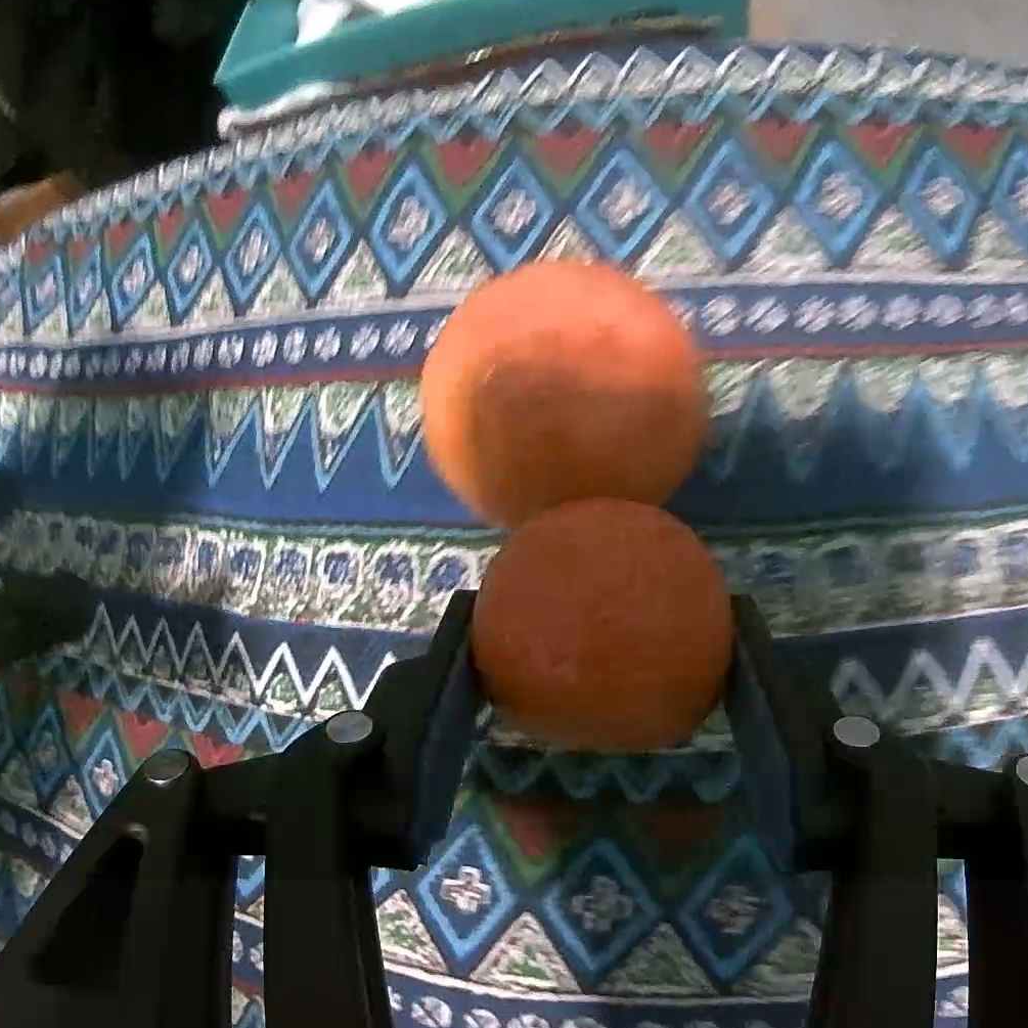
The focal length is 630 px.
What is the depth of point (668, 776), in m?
0.143
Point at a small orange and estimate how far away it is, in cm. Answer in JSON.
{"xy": [600, 615], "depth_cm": 9.0}
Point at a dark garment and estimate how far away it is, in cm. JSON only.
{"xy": [134, 29], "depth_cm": 37.6}
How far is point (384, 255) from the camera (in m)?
0.200
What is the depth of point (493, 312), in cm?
13.5
